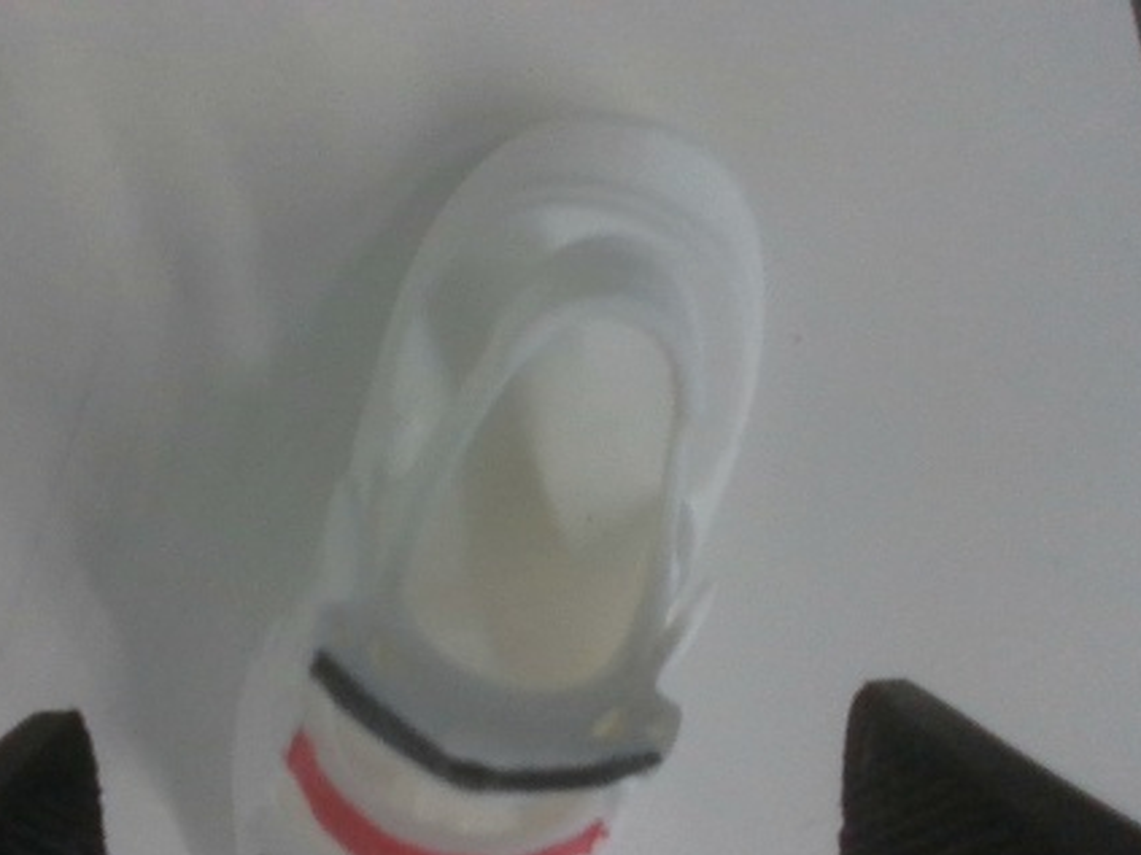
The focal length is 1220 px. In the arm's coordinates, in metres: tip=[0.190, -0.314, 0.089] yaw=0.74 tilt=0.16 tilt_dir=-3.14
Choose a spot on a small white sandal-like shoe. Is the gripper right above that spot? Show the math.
Small white sandal-like shoe: at (505, 513)
Where the gripper would land: (519, 581)
Error right in the picture ≈ -0.002 m
Error up in the picture ≈ 0.010 m
Picture right, in the arm's axes = (cos(yaw), sin(yaw)) = (cos(0.74), sin(0.74)) = (0.738, 0.674)
Picture up, in the arm's axes = (-sin(yaw), cos(yaw)) = (-0.674, 0.738)
Move = error right × picture right + error up × picture up = -0.002 × (0.738, 0.674) + 0.010 × (-0.674, 0.738) = (-0.008, 0.006) m
Target = tip + move = (0.190, -0.314) + (-0.008, 0.006) = (0.182, -0.308) m
Distance to move = √((-0.008)² + 0.006²) = 0.010 m
Lined up (within 0.02 m)? 0.010 < 0.02, so yes
